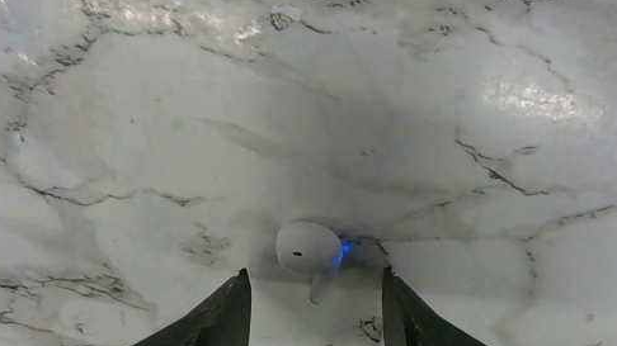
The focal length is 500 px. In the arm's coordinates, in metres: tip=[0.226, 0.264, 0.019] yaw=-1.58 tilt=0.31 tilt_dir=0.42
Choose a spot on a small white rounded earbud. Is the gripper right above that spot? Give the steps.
Small white rounded earbud: at (309, 247)
Spot straight below the gripper: (318, 272)
Offset right in the image ≈ -0.002 m
Offset up in the image ≈ 0.010 m
Image right, in the arm's axes = (cos(yaw), sin(yaw)) = (cos(-1.58), sin(-1.58)) = (-0.009, -1.000)
Image up, in the arm's axes = (-sin(yaw), cos(yaw)) = (1.000, -0.009)
Move = offset right × image right + offset up × image up = -0.002 × (-0.009, -1.000) + 0.010 × (1.000, -0.009) = (0.010, 0.002) m
New position = tip + move = (0.226, 0.264) + (0.010, 0.002) = (0.236, 0.266) m
Distance to move = √(0.010² + 0.002²) = 0.010 m
Lined up (within 0.02 m)? 0.010 < 0.02, so yes
